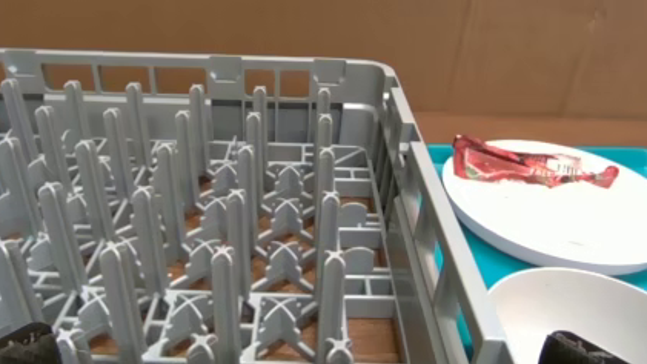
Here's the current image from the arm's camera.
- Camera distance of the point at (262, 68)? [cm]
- 45 centimeters
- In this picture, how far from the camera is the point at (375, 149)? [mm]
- 457 millimeters
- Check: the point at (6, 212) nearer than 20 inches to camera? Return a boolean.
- true
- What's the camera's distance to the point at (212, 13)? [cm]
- 56 centimeters
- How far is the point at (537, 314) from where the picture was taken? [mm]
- 304 millimeters
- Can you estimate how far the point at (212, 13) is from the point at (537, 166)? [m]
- 0.38 meters
